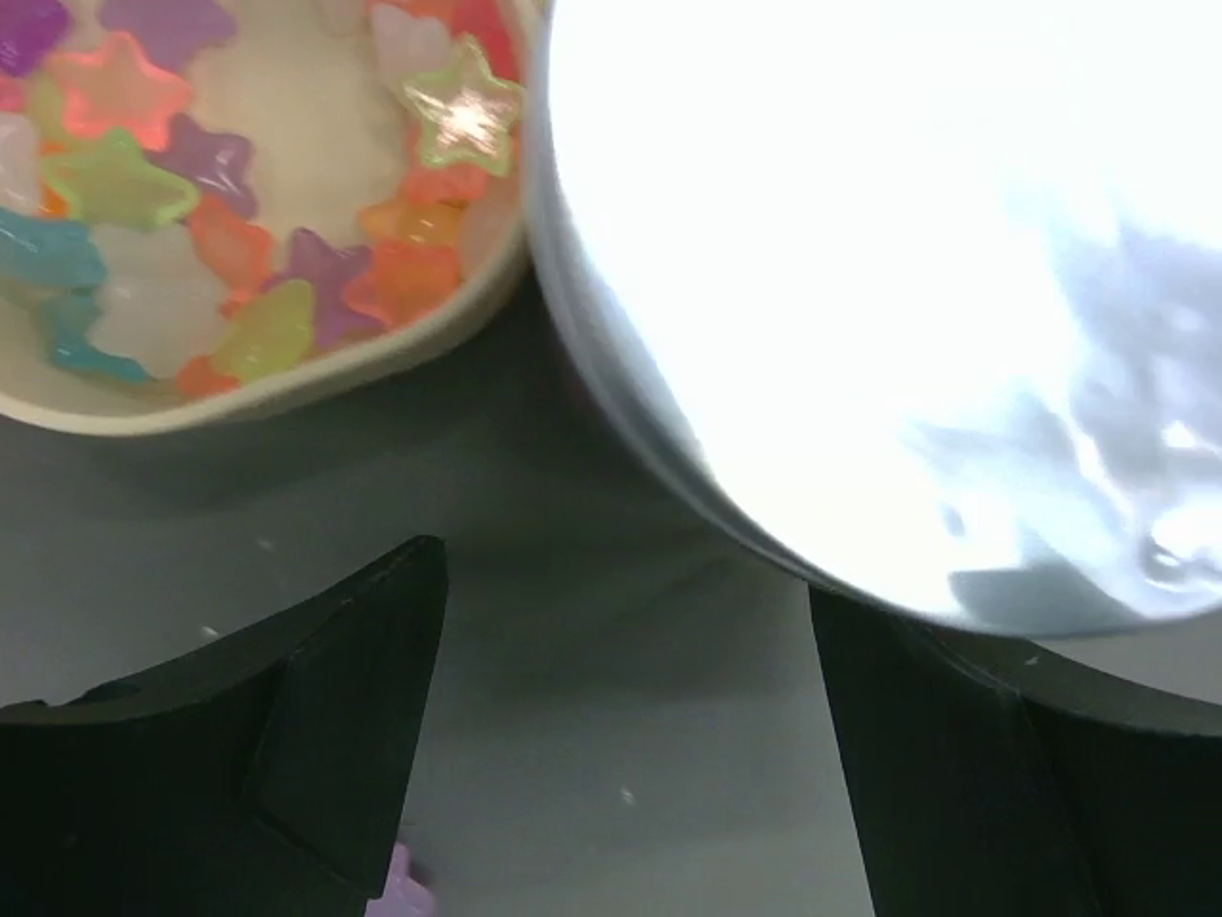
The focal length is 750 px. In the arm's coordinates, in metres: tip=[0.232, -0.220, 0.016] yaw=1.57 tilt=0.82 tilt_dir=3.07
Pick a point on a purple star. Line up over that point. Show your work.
Purple star: at (205, 157)
Where the gripper would land: (623, 549)
Error right in the picture ~ -0.076 m
Error up in the picture ~ 0.075 m
Picture right, in the arm's axes = (cos(yaw), sin(yaw)) = (cos(1.57), sin(1.57)) = (0.001, 1.000)
Picture up, in the arm's axes = (-sin(yaw), cos(yaw)) = (-1.000, 0.001)
Move = error right * picture right + error up * picture up = -0.076 * (0.001, 1.000) + 0.075 * (-1.000, 0.001) = (-0.075, -0.076) m
Goal = tip + move = (0.232, -0.220) + (-0.075, -0.076) = (0.157, -0.296) m
Distance to move = sqrt((-0.075)**2 + (-0.076)**2) = 0.107 m
Lined up before the move (within 0.02 m)? 0.107 >= 0.02, so no
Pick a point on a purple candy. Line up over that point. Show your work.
Purple candy: at (316, 262)
Where the gripper would land: (623, 549)
Error right in the picture ~ -0.057 m
Error up in the picture ~ 0.056 m
Picture right, in the arm's axes = (cos(yaw), sin(yaw)) = (cos(1.57), sin(1.57)) = (0.001, 1.000)
Picture up, in the arm's axes = (-sin(yaw), cos(yaw)) = (-1.000, 0.001)
Move = error right * picture right + error up * picture up = -0.057 * (0.001, 1.000) + 0.056 * (-1.000, 0.001) = (-0.056, -0.057) m
Goal = tip + move = (0.232, -0.220) + (-0.056, -0.057) = (0.176, -0.277) m
Distance to move = sqrt((-0.056)**2 + (-0.057)**2) = 0.080 m
Lined up before the move (within 0.02 m)? 0.080 >= 0.02, so no
